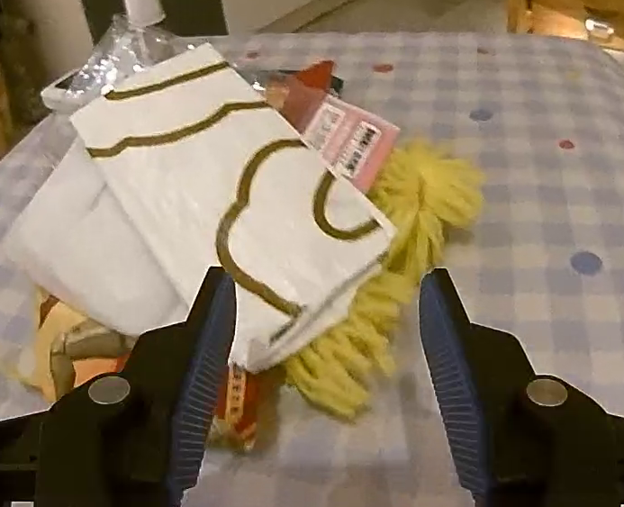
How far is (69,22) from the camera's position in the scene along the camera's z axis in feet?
3.545

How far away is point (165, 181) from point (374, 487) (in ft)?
0.411

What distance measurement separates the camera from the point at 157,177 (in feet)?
0.615

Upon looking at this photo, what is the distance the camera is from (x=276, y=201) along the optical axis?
186mm

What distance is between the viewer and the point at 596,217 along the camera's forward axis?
0.247 meters

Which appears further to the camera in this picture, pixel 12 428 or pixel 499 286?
pixel 499 286

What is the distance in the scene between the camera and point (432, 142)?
12.21 inches

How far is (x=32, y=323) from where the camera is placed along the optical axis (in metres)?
0.242

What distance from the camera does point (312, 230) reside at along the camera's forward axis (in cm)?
18.3

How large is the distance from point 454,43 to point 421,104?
0.329 feet

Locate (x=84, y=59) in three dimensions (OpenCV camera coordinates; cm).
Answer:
(-52.7, -42.3, 113.8)

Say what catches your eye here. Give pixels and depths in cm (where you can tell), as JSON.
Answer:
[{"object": "clear plastic wrapper", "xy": [130, 54]}, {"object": "checked table", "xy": [570, 185], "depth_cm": 26.7}, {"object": "pink-labelled packet", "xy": [354, 139], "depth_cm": 21.5}]

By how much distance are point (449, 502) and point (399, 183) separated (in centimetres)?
12.2

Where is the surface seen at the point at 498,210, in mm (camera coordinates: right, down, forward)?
(91, -19, 262)

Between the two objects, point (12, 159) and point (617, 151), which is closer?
point (617, 151)

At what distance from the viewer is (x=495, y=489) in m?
0.068

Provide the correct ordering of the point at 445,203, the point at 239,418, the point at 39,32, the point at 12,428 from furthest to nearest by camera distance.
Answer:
the point at 39,32 > the point at 445,203 > the point at 239,418 > the point at 12,428

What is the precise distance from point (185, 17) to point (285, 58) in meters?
0.941
